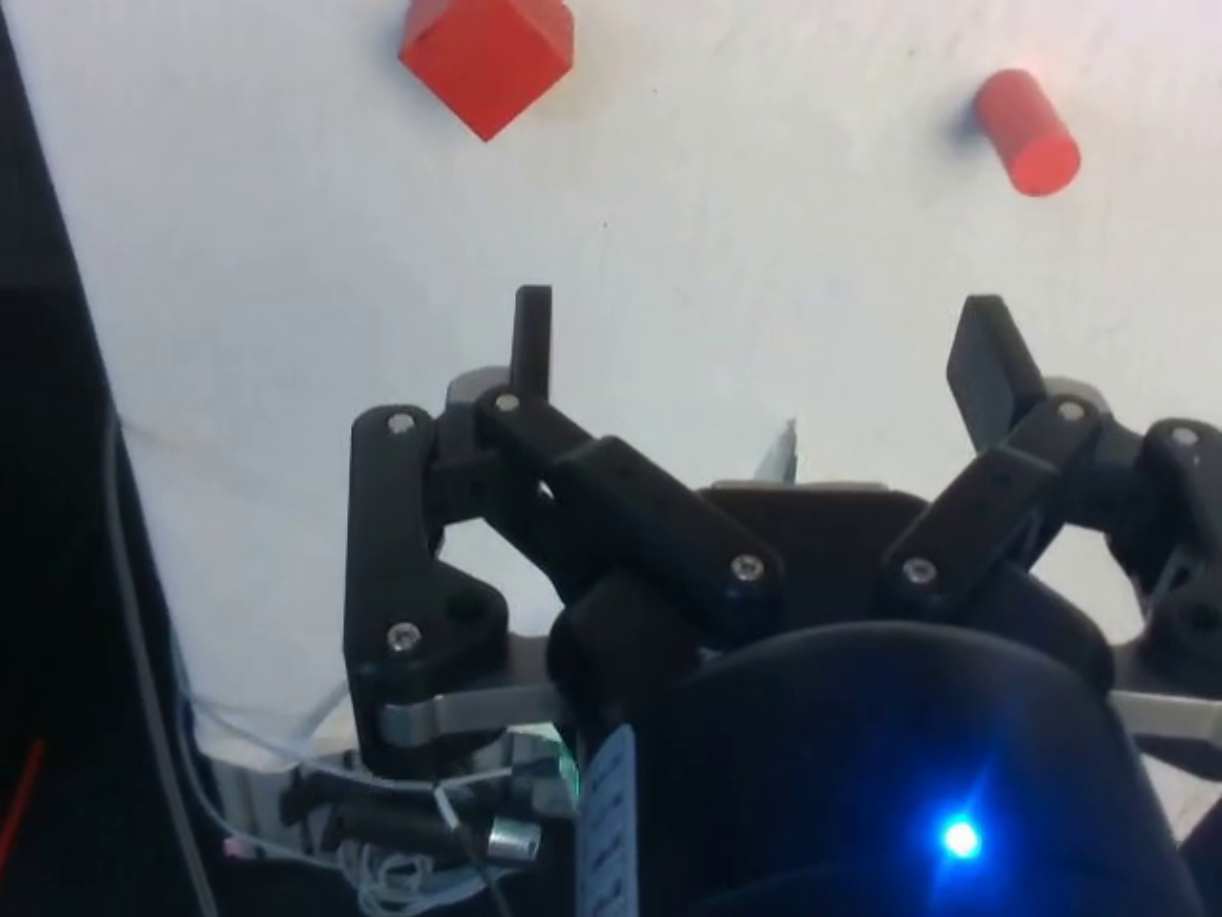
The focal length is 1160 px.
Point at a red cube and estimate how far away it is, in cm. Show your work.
Position in the image: (489, 56)
Edges: (409, 70), (568, 70)
Size in pixels = 568 - 409 = 159 px
Physical size ≈ 6.3 cm
Distance = focal length · physical size / size in pixels = 1160 · 6.3 / 159 = 46.0 cm
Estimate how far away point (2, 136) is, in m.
0.785
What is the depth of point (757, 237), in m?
0.573
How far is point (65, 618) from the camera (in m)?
1.076
